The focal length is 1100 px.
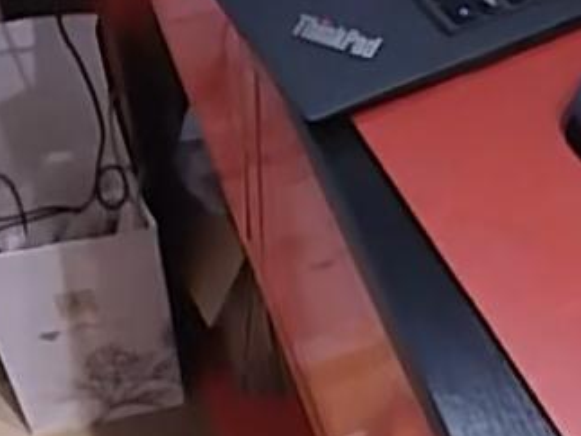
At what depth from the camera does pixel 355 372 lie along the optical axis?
1.239 m

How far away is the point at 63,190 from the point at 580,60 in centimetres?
80.6

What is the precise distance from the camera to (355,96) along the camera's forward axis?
1.409 ft

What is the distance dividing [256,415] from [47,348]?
9.47 inches

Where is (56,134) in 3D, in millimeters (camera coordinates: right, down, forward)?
(-239, -85, 1141)

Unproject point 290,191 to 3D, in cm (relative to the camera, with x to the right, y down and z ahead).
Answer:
(0.0, -2.4, 103.5)

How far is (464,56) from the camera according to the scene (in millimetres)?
441

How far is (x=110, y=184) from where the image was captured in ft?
3.716

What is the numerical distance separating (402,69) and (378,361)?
833 mm

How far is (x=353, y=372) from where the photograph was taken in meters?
1.239

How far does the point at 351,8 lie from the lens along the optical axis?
1.501 feet

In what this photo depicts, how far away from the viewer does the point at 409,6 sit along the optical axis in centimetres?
45.6

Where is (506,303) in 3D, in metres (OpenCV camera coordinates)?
(0.074, 0.029, 0.374)

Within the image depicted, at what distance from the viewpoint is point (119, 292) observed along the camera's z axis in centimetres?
104.3

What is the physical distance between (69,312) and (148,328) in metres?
0.083

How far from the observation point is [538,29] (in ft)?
1.488
